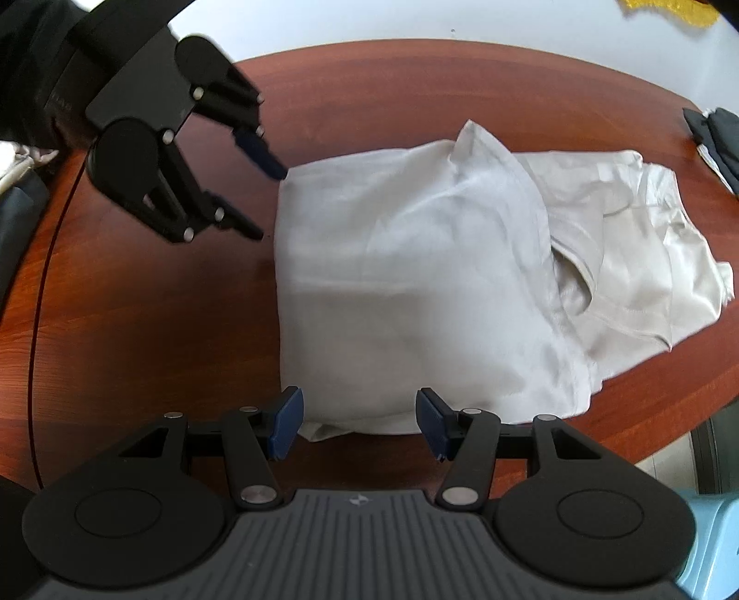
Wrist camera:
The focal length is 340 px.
Operator: Point (x=206, y=219) — depth? A rough figure will do.
Robot: 20 cm
Operator: Point (x=518, y=576) — depth? A rough figure will do.
Robot: 4 cm
Operator: Point (x=622, y=105) — depth? A rough figure will do.
Robot: 40 cm
